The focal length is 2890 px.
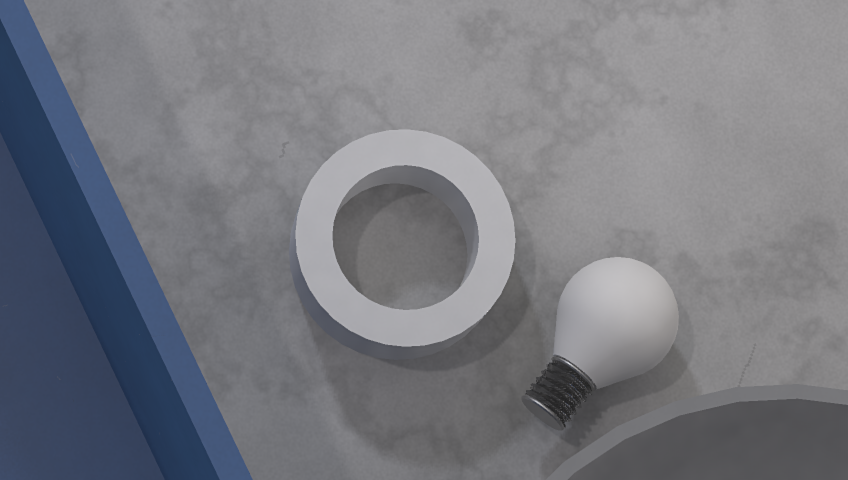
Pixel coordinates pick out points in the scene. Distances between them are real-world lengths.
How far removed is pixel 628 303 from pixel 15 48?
0.532ft

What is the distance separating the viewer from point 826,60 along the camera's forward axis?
66.6 cm

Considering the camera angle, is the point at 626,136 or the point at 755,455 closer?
the point at 755,455

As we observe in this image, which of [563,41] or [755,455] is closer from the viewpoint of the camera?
[755,455]

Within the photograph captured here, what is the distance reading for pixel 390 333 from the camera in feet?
2.04

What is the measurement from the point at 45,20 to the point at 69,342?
2.89 inches

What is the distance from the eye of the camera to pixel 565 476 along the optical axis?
577 millimetres

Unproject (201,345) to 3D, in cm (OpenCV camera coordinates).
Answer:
(-4.9, 2.3, 63.6)

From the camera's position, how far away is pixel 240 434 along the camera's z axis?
0.63 metres

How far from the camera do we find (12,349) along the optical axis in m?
0.63

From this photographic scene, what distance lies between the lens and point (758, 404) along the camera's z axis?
587 millimetres

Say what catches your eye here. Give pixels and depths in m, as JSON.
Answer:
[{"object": "bulb", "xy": [604, 335], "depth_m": 0.622}]

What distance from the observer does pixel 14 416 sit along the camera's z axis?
0.62 m

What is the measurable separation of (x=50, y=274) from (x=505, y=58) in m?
0.11

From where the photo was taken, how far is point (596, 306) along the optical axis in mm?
623

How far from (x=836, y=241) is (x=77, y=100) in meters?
0.17

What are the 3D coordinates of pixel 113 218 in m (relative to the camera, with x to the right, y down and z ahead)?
(-0.056, -0.004, 0.517)
